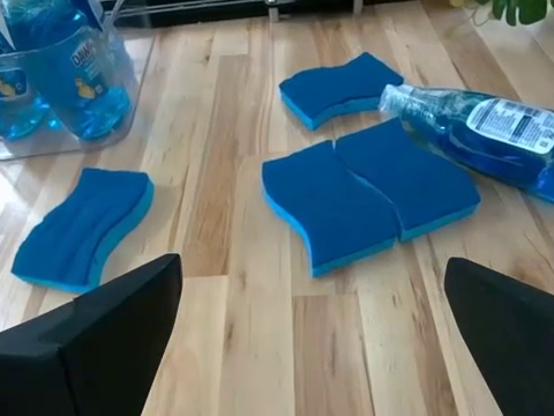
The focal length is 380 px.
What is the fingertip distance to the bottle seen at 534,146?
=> Around 8.9 inches.
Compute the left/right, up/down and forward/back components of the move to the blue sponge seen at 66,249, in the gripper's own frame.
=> Left by 6.8 inches, then down by 2.5 inches, then forward by 5.9 inches.
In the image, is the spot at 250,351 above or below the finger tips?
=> Below.
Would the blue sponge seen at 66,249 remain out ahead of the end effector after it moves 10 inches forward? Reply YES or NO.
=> NO.
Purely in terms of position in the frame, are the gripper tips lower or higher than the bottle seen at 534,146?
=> Lower.
